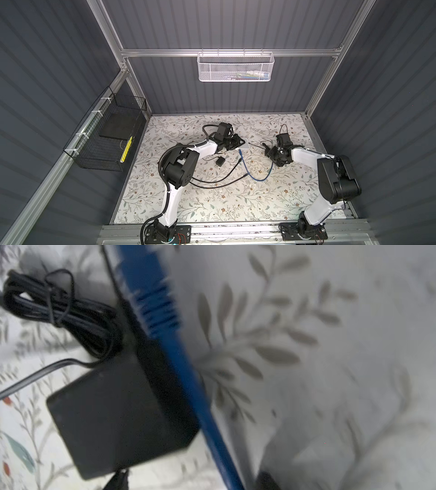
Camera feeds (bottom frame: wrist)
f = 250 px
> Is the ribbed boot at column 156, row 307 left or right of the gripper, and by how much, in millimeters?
left by 11 millimeters
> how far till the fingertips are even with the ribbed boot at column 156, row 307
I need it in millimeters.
20 millimeters
